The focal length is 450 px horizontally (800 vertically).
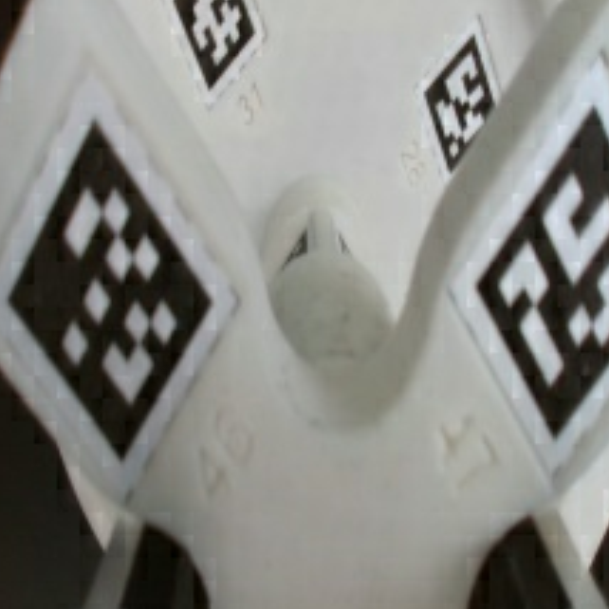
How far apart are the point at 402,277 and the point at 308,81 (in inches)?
1.81

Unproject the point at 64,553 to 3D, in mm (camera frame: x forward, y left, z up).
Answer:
(200, 106, -62)

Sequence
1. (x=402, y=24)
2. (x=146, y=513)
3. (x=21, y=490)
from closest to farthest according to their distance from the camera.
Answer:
1. (x=146, y=513)
2. (x=402, y=24)
3. (x=21, y=490)

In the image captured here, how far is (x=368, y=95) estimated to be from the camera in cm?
13.4

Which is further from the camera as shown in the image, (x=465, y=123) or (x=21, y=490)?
(x=21, y=490)

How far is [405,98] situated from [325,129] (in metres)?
0.024

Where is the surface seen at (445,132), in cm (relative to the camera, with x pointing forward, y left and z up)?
(13.6, -4.3, 3.0)

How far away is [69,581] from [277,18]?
0.169 meters

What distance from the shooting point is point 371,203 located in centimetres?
14.1

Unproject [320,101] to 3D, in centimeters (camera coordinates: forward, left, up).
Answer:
(13.4, -0.5, 3.4)

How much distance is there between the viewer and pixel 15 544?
0.198m

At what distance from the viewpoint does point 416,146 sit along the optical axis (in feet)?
0.451

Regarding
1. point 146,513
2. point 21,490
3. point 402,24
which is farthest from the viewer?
point 21,490

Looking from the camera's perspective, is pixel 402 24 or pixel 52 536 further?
pixel 52 536

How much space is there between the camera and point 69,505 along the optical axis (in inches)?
7.70

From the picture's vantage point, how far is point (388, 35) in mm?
131

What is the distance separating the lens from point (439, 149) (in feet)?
0.451

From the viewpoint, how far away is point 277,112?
0.441 ft

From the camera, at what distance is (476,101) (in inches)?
5.29

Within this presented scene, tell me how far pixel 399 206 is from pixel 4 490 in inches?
6.96

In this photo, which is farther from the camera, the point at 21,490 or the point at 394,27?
the point at 21,490
